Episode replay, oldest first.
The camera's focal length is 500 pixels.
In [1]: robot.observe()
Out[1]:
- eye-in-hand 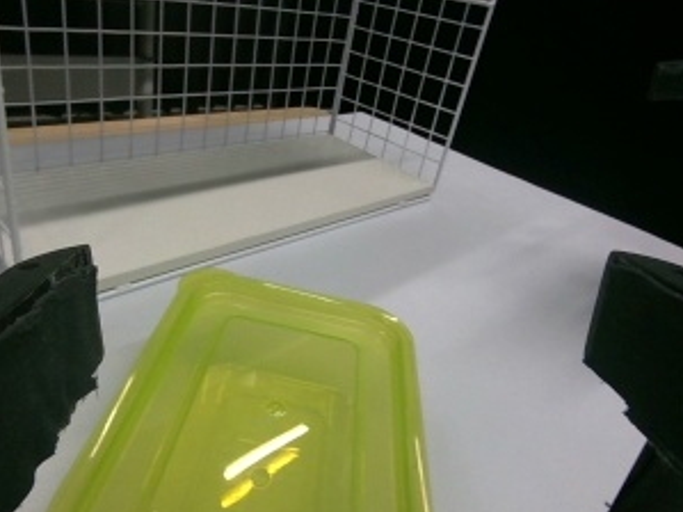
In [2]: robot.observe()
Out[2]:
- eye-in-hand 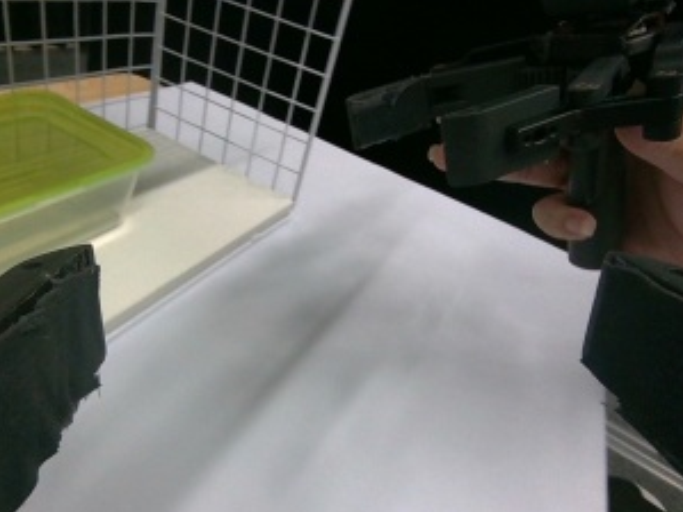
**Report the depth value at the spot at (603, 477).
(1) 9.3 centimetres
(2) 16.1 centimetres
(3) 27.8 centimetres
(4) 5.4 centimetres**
(3)

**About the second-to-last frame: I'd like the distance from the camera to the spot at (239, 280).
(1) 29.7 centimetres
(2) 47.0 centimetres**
(1)

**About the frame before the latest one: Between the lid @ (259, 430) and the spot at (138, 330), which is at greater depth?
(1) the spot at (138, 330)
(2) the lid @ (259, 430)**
(1)

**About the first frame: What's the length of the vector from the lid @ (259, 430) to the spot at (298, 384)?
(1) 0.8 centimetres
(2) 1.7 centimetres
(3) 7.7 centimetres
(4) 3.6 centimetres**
(4)

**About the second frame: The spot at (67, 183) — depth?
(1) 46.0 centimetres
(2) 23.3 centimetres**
(2)

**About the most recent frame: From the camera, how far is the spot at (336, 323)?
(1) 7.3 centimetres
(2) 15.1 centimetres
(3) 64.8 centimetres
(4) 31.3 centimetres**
(4)

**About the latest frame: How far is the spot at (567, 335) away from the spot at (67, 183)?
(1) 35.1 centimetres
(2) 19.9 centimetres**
(1)

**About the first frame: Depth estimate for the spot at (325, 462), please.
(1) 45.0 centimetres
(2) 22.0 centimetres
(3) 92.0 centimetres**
(2)

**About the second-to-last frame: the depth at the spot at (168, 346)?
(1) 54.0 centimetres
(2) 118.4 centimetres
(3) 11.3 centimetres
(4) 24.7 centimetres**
(4)

